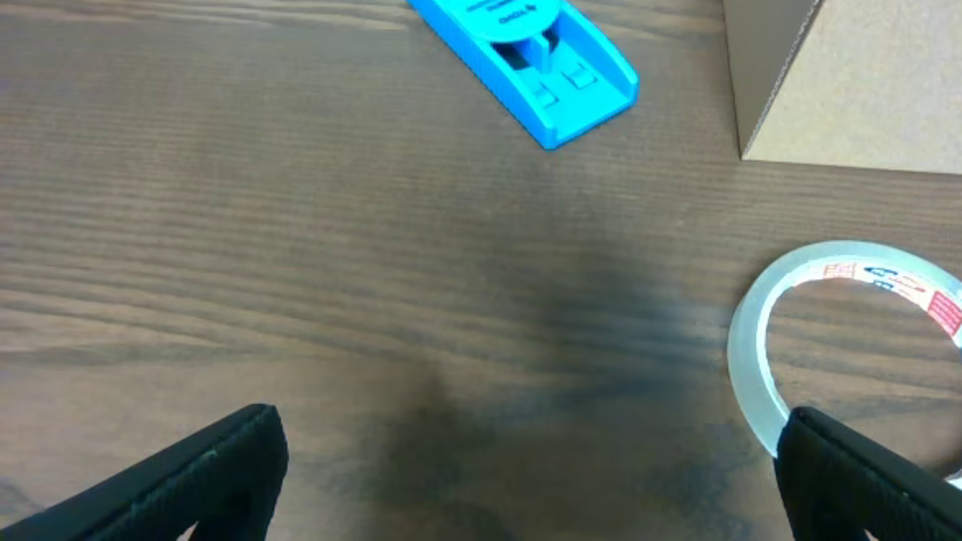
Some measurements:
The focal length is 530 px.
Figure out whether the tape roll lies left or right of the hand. Right
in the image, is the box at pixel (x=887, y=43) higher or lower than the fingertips Higher
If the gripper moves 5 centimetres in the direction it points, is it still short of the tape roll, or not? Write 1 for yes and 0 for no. 1
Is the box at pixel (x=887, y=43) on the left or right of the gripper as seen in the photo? Right
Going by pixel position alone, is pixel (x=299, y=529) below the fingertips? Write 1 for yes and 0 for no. 1
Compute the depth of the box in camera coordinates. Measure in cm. About 17.4 centimetres
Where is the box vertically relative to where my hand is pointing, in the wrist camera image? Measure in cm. Up by 5.6 centimetres
